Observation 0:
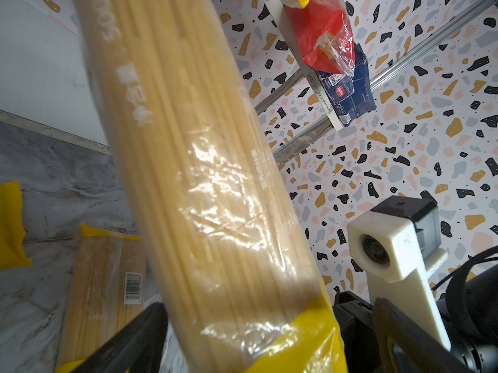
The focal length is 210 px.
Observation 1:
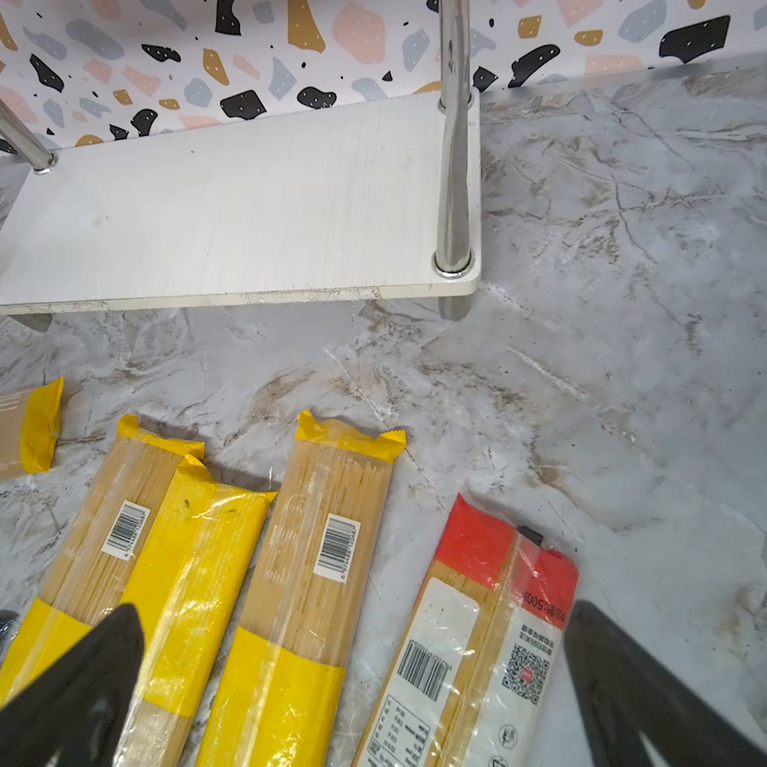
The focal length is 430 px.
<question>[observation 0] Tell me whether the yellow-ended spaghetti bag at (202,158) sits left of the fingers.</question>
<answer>yes</answer>
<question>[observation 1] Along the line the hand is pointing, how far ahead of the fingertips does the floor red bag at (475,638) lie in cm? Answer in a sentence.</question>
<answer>Along where the gripper points, the separation between its tips and the floor red bag at (475,638) is 10.4 cm.</answer>
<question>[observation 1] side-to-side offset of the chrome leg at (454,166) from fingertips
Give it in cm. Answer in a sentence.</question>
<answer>Seen from the wrist camera, the chrome leg at (454,166) is offset from the fingertips by 5.8 cm to the right.</answer>
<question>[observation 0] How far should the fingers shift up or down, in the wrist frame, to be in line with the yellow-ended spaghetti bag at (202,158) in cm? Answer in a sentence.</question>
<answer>The gripper's vertical error to the yellow-ended spaghetti bag at (202,158), expressed in its own frame, is 6.7 cm up.</answer>
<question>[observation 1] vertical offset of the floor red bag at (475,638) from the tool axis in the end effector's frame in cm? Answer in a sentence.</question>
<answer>Viewed through the wrist-mounted camera, the floor red bag at (475,638) is displaced vertically from the gripper's boresight by 16.0 cm down.</answer>
